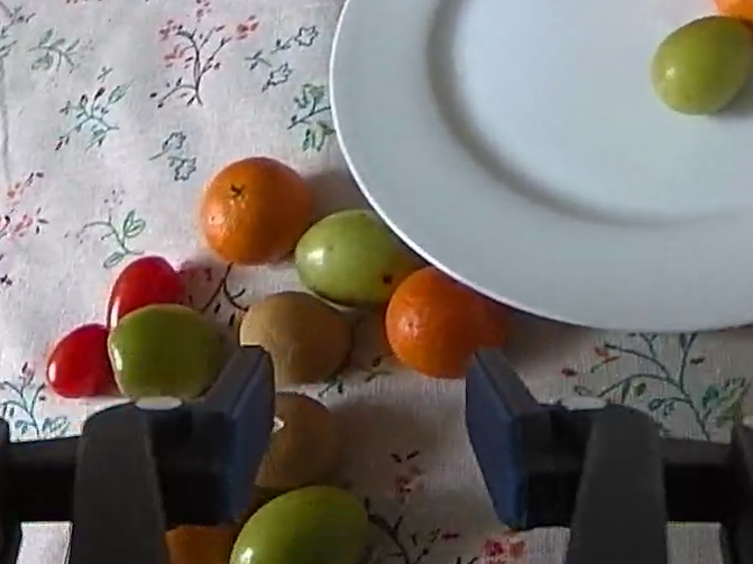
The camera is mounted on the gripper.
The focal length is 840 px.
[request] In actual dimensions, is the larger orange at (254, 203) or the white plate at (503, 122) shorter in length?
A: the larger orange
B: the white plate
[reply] A: the larger orange
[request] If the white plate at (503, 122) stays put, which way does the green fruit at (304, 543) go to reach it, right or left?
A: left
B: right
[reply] B: right
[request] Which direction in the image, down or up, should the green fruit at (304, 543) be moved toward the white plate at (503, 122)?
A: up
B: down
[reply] A: up
